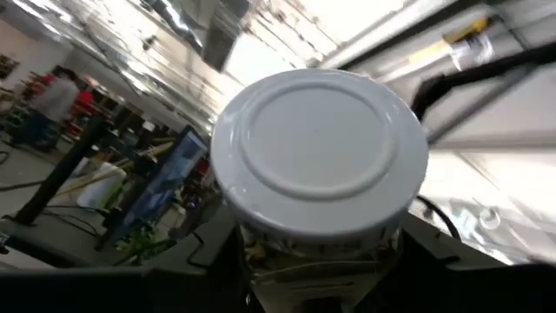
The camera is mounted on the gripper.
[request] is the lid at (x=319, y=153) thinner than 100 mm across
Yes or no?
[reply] Yes
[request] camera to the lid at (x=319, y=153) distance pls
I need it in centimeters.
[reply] 5.5 cm
